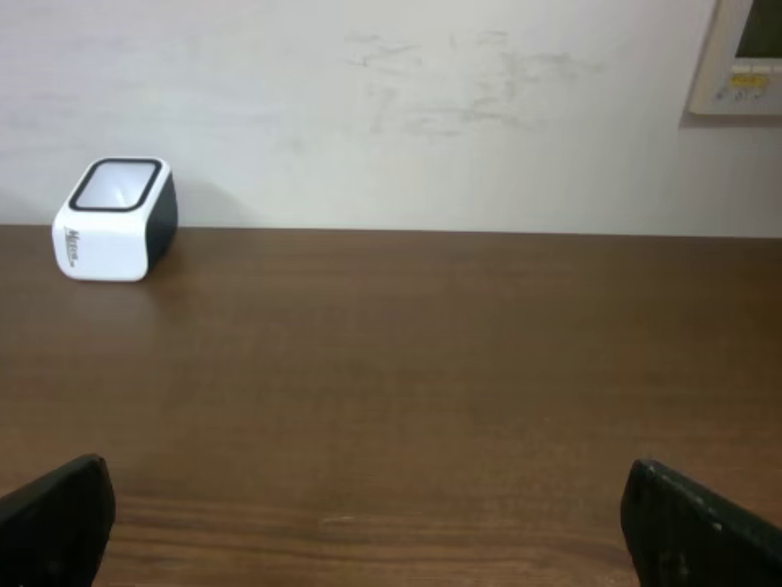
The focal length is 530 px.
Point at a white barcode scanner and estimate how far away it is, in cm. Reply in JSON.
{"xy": [114, 227], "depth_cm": 48.7}
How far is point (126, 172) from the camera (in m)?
0.543
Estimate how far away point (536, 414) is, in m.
0.357
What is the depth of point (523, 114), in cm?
56.7
